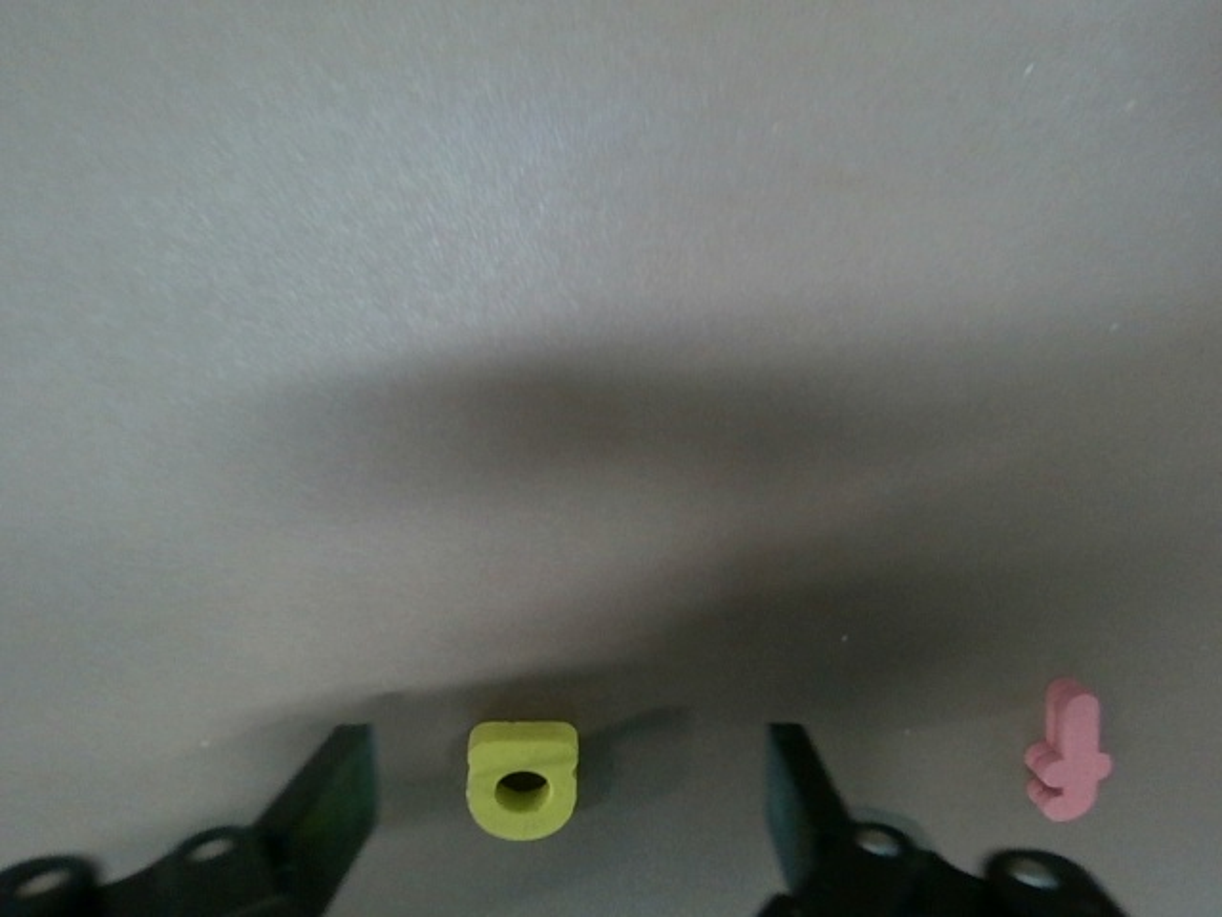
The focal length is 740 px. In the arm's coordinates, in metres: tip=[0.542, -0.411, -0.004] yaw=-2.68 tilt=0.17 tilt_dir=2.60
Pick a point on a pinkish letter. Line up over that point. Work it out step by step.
Pinkish letter: pixel (1070, 751)
Spot straight below the gripper: (570, 746)
Error right in the image ≈ 0.119 m
Error up in the image ≈ -0.011 m
Image right, in the arm's axes = (cos(yaw), sin(yaw)) = (cos(-2.68), sin(-2.68)) = (-0.895, -0.445)
Image up, in the arm's axes = (-sin(yaw), cos(yaw)) = (0.445, -0.895)
Move = error right × image right + error up × image up = 0.119 × (-0.895, -0.445) + (-0.011) × (0.445, -0.895) = (-0.111, -0.043) m
New position = tip + move = (0.542, -0.411) + (-0.111, -0.043) = (0.431, -0.454) m
Distance to move = √((-0.111)² + (-0.043)²) = 0.119 m
Lined up before the move (within 0.02 m)? 0.119 ≥ 0.02, so no
